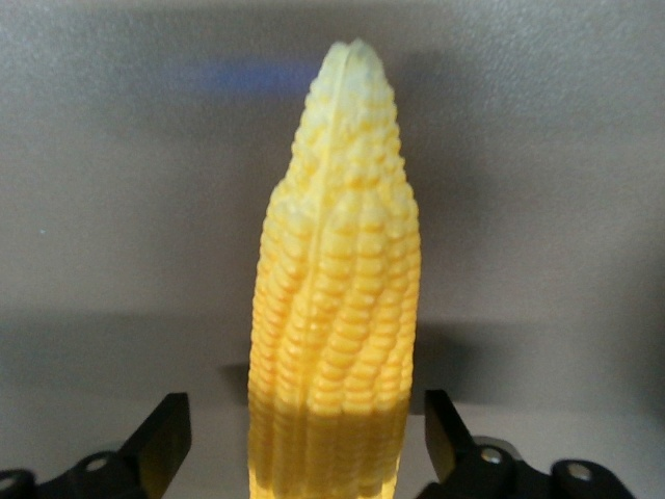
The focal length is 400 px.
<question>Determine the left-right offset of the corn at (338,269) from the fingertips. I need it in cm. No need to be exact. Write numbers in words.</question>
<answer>Right by one centimetre.</answer>
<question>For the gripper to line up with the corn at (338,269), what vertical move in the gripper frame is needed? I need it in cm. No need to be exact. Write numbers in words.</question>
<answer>Up by six centimetres.</answer>
